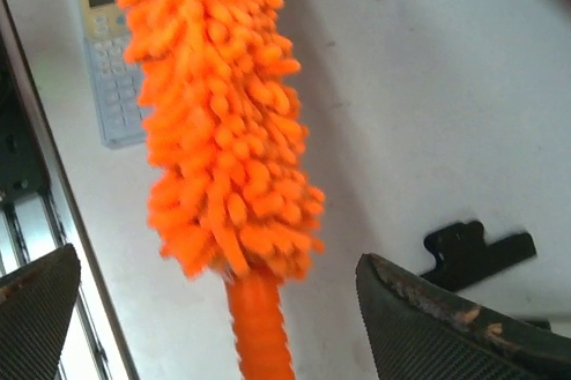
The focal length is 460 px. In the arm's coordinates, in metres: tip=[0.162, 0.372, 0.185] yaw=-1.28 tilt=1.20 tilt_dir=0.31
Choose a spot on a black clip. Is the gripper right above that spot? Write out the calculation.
Black clip: at (467, 260)
Spot straight below the gripper: (222, 283)
Offset right in the picture: about 0.165 m
Offset up in the picture: about 0.036 m
Picture right, in the arm's axes = (cos(yaw), sin(yaw)) = (cos(-1.28), sin(-1.28)) = (0.287, -0.958)
Picture up, in the arm's axes = (-sin(yaw), cos(yaw)) = (0.958, 0.287)
Move = offset right * picture right + offset up * picture up = 0.165 * (0.287, -0.958) + 0.036 * (0.958, 0.287) = (0.082, -0.148) m
New position = tip + move = (0.162, 0.372) + (0.082, -0.148) = (0.244, 0.224) m
Length of the move = sqrt(0.082^2 + (-0.148)^2) = 0.169 m
Lined up (within 0.02 m)? 0.169 >= 0.02, so no
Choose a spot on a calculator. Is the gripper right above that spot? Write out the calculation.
Calculator: at (115, 77)
Spot straight below the gripper: (222, 283)
Offset right in the picture: about -0.089 m
Offset up in the picture: about 0.175 m
Picture right, in the arm's axes = (cos(yaw), sin(yaw)) = (cos(-1.28), sin(-1.28)) = (0.287, -0.958)
Picture up, in the arm's axes = (-sin(yaw), cos(yaw)) = (0.958, 0.287)
Move = offset right * picture right + offset up * picture up = -0.089 * (0.287, -0.958) + 0.175 * (0.958, 0.287) = (0.142, 0.135) m
New position = tip + move = (0.162, 0.372) + (0.142, 0.135) = (0.304, 0.507) m
Length of the move = sqrt(0.142^2 + 0.135^2) = 0.196 m
Lined up (within 0.02 m)? 0.196 >= 0.02, so no
